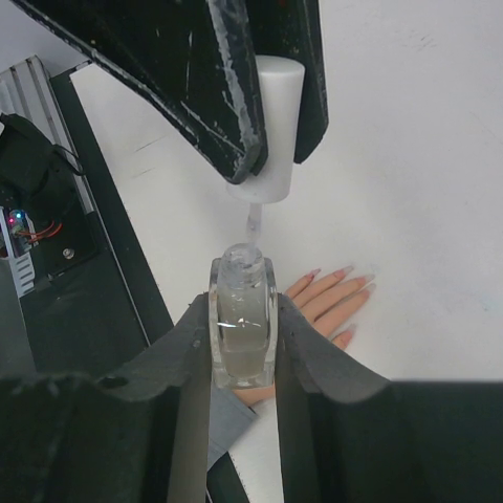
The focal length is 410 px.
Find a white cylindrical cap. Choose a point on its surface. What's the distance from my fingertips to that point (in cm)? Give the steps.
Where the fingertips would meet: at (244, 305), depth ≈ 14.9 cm
White cylindrical cap: at (281, 73), depth ≈ 8.3 cm
Ahead = object depth - fingertip depth = 8.3 - 14.9 = -6.6 cm
Right of the fingertips ≈ 0.8 cm
Down from the fingertips ≈ -5.5 cm
Straight-line distance = √(ahead² + right² + down²) = √((-6.6)² + 0.8² + (-5.5)²) = 8.6 cm
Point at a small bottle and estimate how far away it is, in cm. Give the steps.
Pixel: (243, 293)
Opposite edges: (210, 315), (276, 315)
Apparent size = 276 - 210 = 66 px
Actual size ≈ 1.9 cm
Distance from the camera = focal length × actual size / apparent size = 410 × 1.9 / 66 = 11.8 cm
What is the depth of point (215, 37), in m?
0.080
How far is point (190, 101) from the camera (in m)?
0.092
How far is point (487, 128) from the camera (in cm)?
50.0
